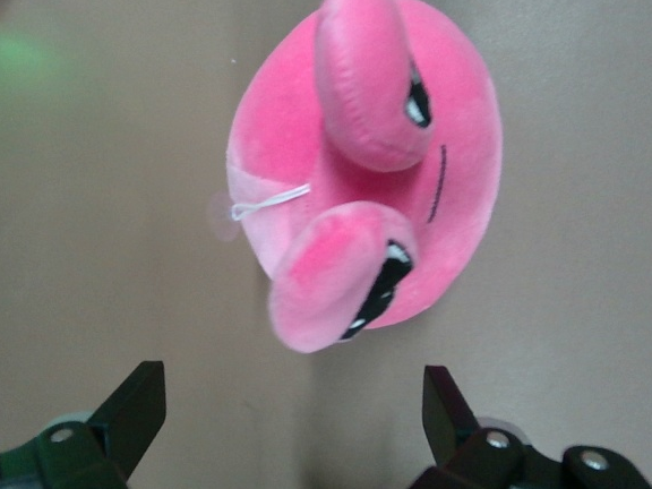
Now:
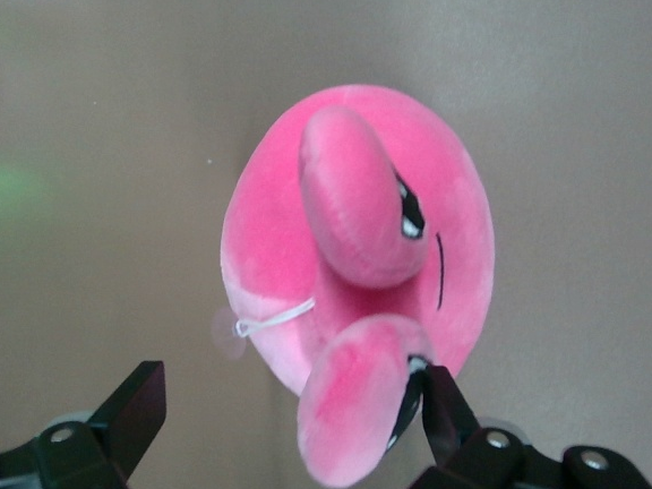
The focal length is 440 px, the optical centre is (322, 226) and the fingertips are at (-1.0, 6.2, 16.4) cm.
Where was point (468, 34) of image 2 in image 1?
out of view
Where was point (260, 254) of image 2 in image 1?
[266, 136]
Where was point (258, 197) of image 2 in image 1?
[274, 83]
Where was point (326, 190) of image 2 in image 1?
[337, 46]
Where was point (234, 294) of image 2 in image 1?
[234, 178]
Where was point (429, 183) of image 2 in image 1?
[445, 95]
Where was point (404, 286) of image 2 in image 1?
[399, 186]
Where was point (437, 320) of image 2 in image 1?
[426, 233]
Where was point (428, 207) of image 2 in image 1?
[439, 113]
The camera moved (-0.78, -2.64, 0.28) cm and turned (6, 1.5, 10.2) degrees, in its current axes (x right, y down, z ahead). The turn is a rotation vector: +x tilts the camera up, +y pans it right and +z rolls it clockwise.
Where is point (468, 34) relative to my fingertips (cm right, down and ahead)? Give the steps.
Same point in image 1: out of view, so can't triangulate
Depth by eye ≈ 30.3 cm
Right of the camera ≈ 10.1 cm
Down from the camera ≈ -13.4 cm
From the fingertips = (right, down, depth) - fingertips = (10.1, -13.4, 30.3) - (-1.0, 6.2, 16.4) = (11.1, -19.6, 13.9) cm
Between the fingers? no
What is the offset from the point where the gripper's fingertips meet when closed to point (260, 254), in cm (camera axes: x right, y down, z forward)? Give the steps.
Same point in image 1: (266, 136)
Lens distortion: small
Without the rotation = (266, 136) rotated by (-6, -1.5, -10.2) degrees = (244, 195)
Parallax in y = 195 - 254 = -59 px
Pixels from centre = 195 - 226 = -31 px
Depth = (focal length × move down - pixels from centre × move ahead) / parallax = (440 × (-2.64) - (-31) × 0.28) / (-59) = (-1161.6 - (-8.68)) / (-59) = -1152.92 / (-59) = 19.5 cm
Right of the camera = (x - centre x) × depth / focal length = (260 - 322) × 19.5 / 440 = -2.7 cm
Down from the camera = (y - centre y) × depth / focal length = (254 - 226) × 19.5 / 440 = 1.2 cm
From the fingertips = (right, down, depth) - fingertips = (-2.7, 1.2, 19.5) - (-1.0, 6.2, 16.4) = (-1.7, -5.0, 3.1) cm
Between the fingers? no
